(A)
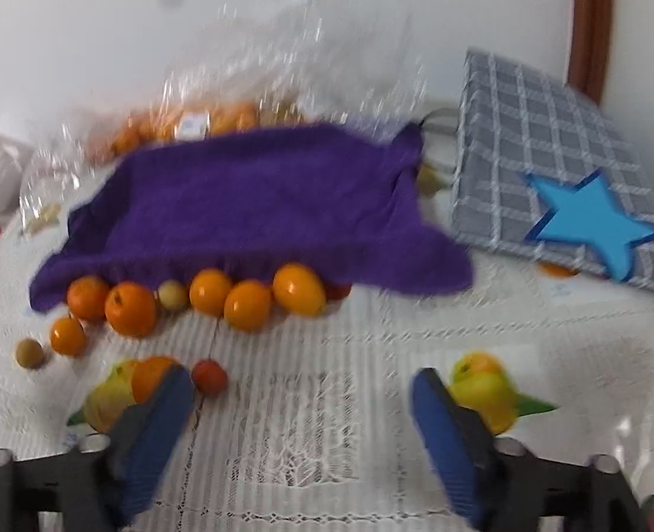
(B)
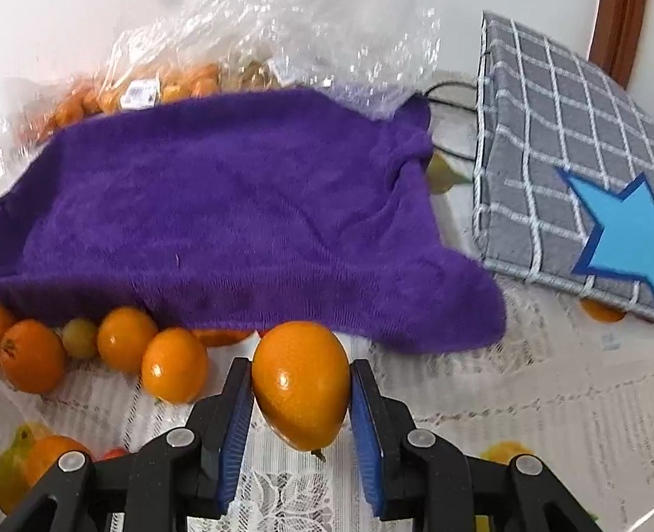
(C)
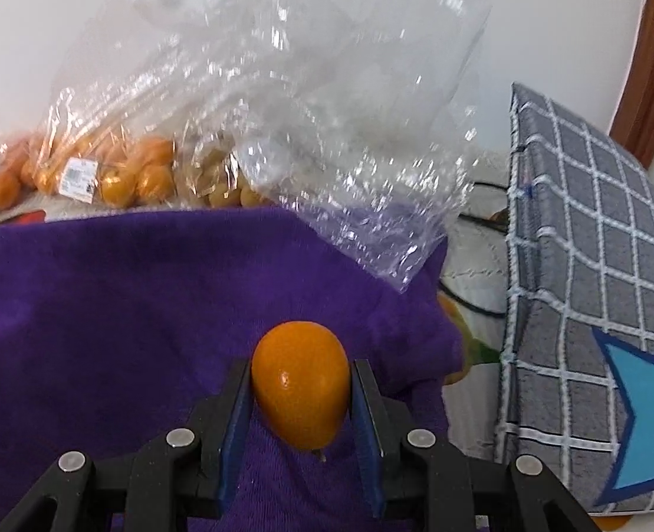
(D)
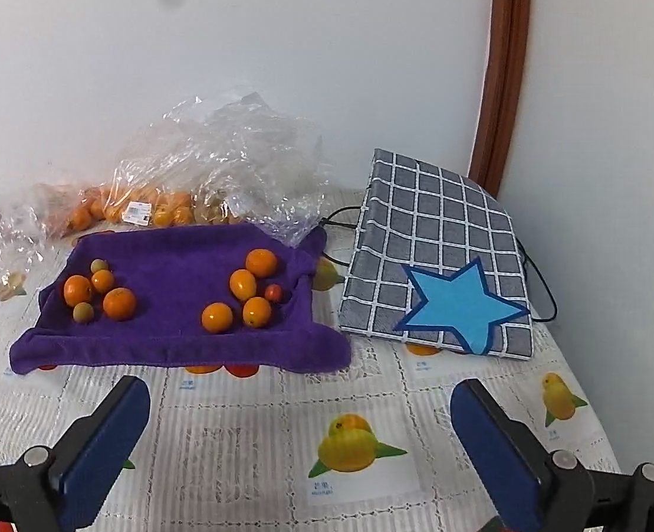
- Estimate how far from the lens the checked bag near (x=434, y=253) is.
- Around 478 mm.
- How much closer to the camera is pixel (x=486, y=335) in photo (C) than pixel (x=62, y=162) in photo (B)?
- 64 mm.
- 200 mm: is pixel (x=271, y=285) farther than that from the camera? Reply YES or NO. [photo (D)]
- YES.
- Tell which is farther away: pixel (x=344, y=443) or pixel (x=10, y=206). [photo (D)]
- Pixel (x=10, y=206).
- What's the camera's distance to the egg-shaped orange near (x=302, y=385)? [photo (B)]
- Around 98 mm.
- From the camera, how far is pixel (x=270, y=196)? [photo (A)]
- Around 354 mm.
